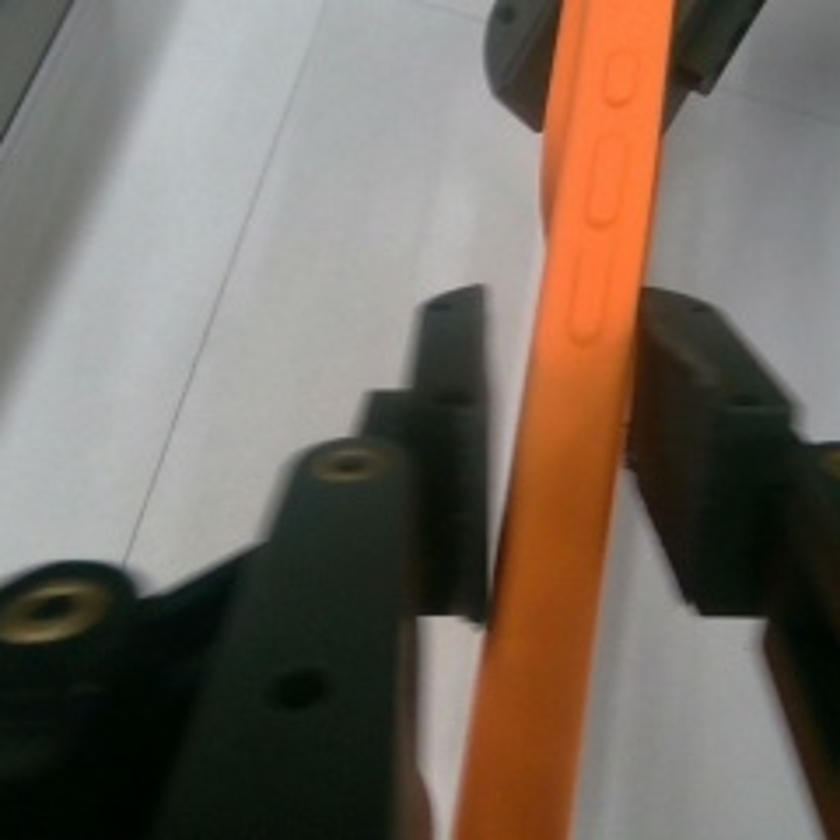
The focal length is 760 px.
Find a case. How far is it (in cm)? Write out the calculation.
Location: (593, 264)
Opposite edges: (518, 414), (626, 427)
Size in pixels = sqrt((626 - 518)^2 + (427 - 414)^2) = 109 px
Real size: about 1.3 cm
Depth = focal length * real size / size in pixels = 760 * 1.3 / 109 = 9.1 cm
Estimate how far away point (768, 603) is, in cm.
8.2
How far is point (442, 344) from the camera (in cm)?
9.7
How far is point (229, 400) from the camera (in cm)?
18.8
